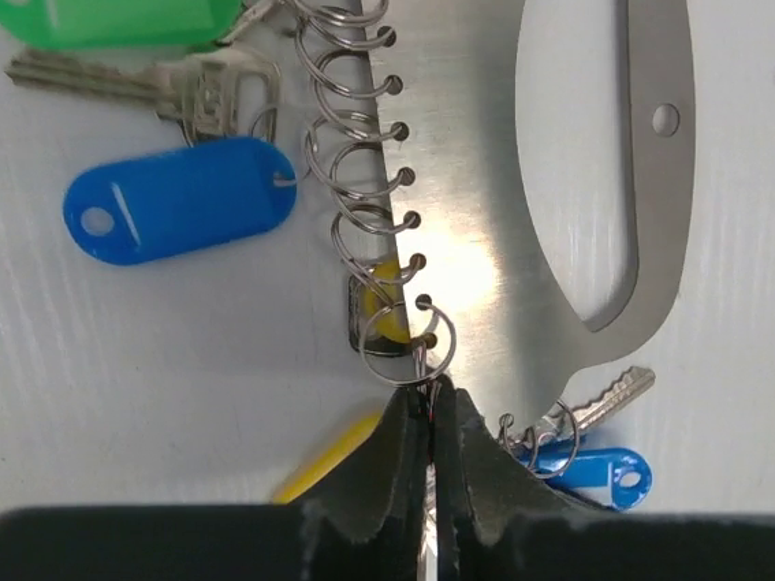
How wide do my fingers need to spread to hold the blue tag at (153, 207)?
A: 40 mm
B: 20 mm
B
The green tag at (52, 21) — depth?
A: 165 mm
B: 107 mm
B
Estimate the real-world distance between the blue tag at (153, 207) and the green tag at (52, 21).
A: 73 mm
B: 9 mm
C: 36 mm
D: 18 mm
C
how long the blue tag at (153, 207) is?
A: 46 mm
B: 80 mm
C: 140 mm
A
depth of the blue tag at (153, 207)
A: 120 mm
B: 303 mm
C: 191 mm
A
